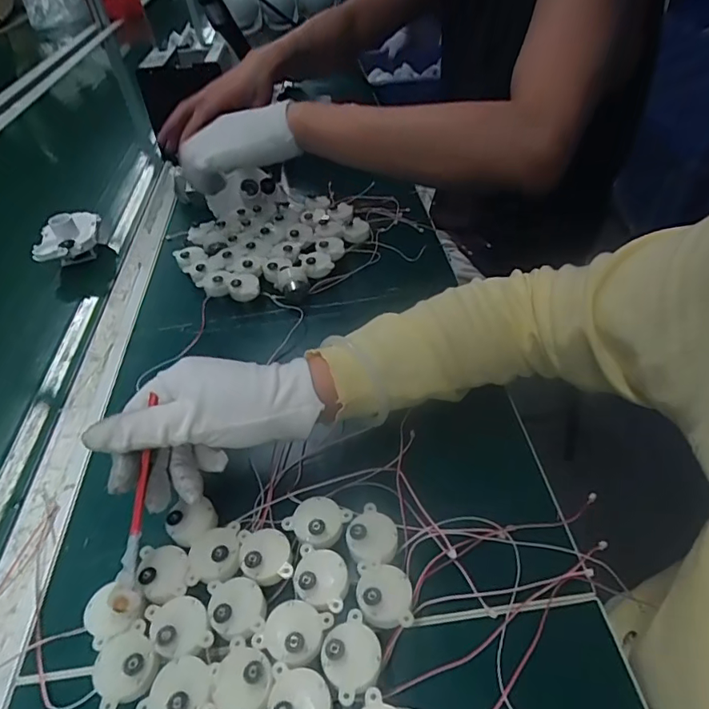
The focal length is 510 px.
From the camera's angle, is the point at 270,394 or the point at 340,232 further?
the point at 340,232

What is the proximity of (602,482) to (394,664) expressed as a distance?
109.7 cm

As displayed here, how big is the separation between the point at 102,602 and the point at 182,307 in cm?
31.8

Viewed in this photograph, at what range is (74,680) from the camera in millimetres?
299

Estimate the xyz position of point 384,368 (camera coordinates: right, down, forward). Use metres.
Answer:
(0.021, 0.010, 0.356)

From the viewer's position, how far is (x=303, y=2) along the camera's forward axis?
1.25 m

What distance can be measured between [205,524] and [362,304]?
28.0 centimetres

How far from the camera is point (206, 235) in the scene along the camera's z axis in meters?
0.60

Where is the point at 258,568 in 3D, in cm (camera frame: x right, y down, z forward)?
(-5.8, 13.1, 31.5)

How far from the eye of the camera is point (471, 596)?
31.3 cm

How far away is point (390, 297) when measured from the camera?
54.5cm

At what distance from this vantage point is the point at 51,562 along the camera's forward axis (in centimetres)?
35.6

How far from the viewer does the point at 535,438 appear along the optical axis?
119.6 cm

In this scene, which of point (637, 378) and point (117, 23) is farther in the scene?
point (117, 23)

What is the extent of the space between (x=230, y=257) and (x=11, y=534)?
325 mm

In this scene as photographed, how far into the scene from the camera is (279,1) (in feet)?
4.42

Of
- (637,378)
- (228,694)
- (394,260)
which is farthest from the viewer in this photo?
(394,260)

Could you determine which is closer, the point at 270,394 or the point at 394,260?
the point at 270,394

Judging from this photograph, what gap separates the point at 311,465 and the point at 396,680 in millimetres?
161

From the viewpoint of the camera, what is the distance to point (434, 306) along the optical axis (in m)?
0.38

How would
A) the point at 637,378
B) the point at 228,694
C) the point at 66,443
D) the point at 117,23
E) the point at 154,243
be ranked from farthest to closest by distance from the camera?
the point at 117,23 > the point at 154,243 > the point at 66,443 > the point at 637,378 > the point at 228,694

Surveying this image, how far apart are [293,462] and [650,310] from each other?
262mm

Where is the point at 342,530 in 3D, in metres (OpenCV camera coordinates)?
(-0.007, 0.113, 0.330)
